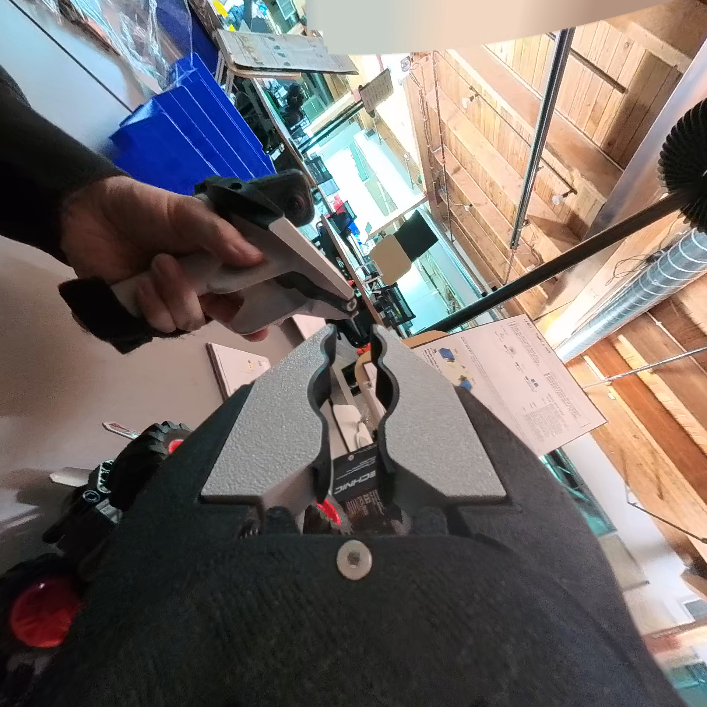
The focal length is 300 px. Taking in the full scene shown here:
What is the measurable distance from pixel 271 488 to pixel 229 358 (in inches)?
14.36

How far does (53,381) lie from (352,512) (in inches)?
14.42

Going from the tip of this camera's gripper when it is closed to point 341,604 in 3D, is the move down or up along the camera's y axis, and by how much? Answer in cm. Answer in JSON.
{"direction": "down", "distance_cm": 5.2}

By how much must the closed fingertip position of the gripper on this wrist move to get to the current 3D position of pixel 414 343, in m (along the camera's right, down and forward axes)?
(0.132, -0.007, 0.484)

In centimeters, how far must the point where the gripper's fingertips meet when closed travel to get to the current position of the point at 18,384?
22.0

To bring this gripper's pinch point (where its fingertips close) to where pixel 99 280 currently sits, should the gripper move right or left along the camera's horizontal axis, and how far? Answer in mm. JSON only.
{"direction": "left", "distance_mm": 144}

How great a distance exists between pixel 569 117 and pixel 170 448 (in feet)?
15.624

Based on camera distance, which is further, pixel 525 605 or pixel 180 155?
pixel 180 155

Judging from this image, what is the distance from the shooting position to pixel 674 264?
202.5cm

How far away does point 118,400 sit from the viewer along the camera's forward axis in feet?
0.792

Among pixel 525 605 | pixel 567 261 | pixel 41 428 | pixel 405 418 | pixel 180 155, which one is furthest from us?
pixel 567 261

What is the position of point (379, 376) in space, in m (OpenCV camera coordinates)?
(0.009, 0.008, 0.105)

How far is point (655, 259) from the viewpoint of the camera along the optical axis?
2439 mm

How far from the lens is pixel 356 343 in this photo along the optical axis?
255.6 cm

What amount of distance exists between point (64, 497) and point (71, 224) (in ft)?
0.534

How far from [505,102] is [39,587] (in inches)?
200.35

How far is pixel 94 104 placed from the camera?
42.1 centimetres

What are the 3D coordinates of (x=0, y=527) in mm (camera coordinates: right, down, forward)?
(-183, 90, 153)

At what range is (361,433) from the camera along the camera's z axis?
27.19 inches

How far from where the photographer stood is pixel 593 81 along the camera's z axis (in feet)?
9.194

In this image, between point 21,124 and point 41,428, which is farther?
point 41,428

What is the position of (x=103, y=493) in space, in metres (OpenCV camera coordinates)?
(-0.122, 0.068, 0.145)

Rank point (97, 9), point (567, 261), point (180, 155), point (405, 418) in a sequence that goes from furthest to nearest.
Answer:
1. point (567, 261)
2. point (97, 9)
3. point (180, 155)
4. point (405, 418)

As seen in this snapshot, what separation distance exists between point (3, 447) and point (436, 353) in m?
0.594

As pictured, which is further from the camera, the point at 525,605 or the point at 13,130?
the point at 13,130

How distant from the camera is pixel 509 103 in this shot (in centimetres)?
357.2

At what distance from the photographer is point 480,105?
461.5 cm
